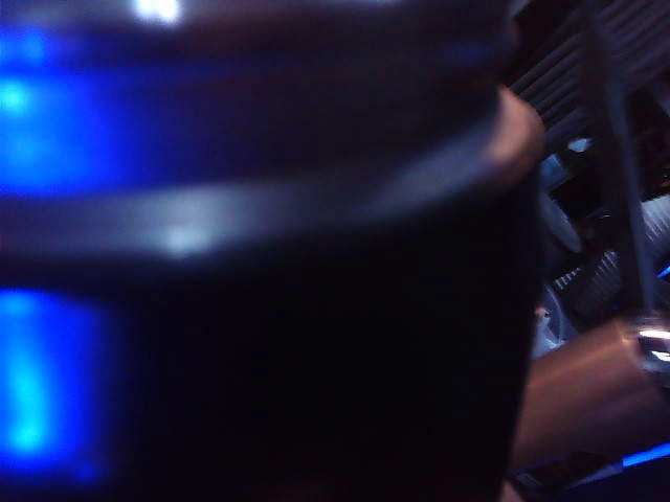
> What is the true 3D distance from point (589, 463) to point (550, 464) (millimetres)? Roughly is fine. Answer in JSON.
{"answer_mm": 22}
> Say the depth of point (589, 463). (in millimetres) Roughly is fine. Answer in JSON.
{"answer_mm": 278}
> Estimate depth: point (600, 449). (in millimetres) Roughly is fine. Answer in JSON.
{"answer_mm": 270}
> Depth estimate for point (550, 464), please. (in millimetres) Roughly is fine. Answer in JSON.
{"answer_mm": 287}
